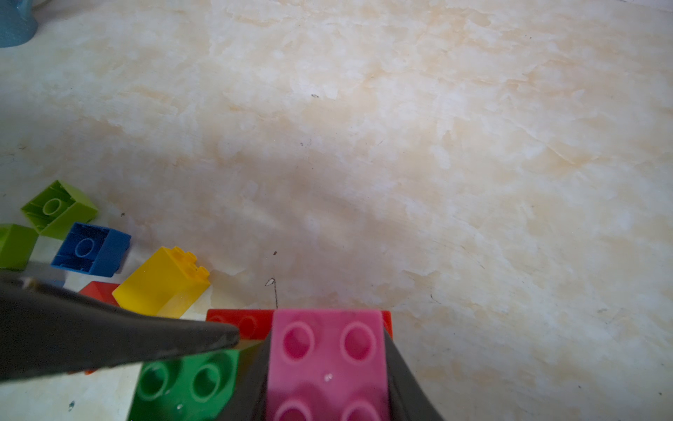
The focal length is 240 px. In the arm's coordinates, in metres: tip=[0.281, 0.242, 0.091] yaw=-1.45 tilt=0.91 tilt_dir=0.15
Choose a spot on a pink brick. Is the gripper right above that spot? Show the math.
Pink brick: pixel (327, 364)
Where the gripper would land: (329, 337)
Error right in the picture ≈ 0.001 m
Error up in the picture ≈ -0.005 m
Picture right, in the arm's axes = (cos(yaw), sin(yaw)) = (cos(-1.45), sin(-1.45)) = (0.121, -0.993)
Picture up, in the arm's axes = (-sin(yaw), cos(yaw)) = (0.993, 0.121)
Move = error right × picture right + error up × picture up = 0.001 × (0.121, -0.993) + (-0.005) × (0.993, 0.121) = (-0.005, -0.002) m
Goal = tip + move = (0.281, 0.242) + (-0.005, -0.002) = (0.276, 0.240) m
Length of the move = √((-0.005)² + (-0.002)²) = 0.005 m
Lined up (within 0.02 m)? 0.005 < 0.02, so yes
